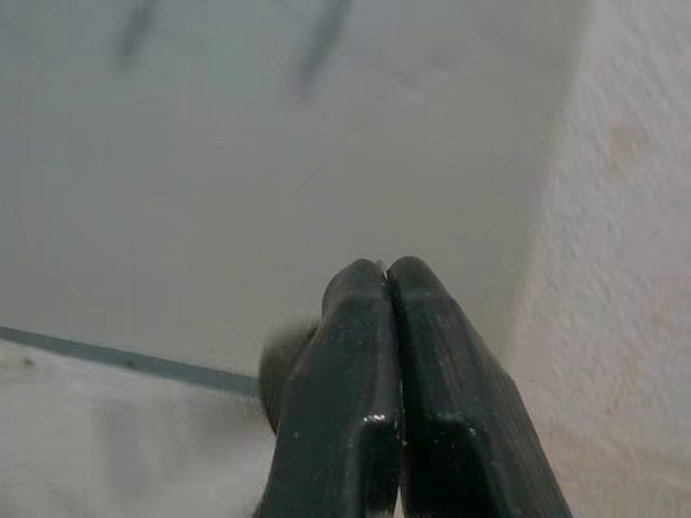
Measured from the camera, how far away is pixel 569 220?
14.7cm

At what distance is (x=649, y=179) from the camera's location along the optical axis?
0.458 feet

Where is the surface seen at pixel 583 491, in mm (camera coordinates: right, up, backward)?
(94, -94, -172)

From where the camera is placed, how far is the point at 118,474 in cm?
21.7

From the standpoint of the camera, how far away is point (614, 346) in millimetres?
155

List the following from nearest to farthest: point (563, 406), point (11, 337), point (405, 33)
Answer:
point (405, 33)
point (563, 406)
point (11, 337)

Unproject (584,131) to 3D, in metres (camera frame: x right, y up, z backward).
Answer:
(0.076, 0.039, -0.139)

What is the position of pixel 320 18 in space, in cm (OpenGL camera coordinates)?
(-0.8, 7.5, -13.9)

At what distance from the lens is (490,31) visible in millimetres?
133

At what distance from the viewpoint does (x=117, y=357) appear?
19.7cm

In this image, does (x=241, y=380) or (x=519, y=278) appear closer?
(x=519, y=278)

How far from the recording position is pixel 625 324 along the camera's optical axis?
0.153 m

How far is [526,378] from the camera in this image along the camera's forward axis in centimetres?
16.3

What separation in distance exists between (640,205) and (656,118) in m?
0.027

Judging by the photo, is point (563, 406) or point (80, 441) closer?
point (563, 406)

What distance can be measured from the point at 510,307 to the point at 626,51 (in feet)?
0.288

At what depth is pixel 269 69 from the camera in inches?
5.76

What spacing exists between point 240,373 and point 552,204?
0.454 ft

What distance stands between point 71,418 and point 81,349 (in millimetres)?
41

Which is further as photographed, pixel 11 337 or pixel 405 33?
pixel 11 337

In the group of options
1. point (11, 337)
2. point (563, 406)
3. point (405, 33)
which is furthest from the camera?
point (11, 337)

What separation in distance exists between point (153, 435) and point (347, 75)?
0.597 ft
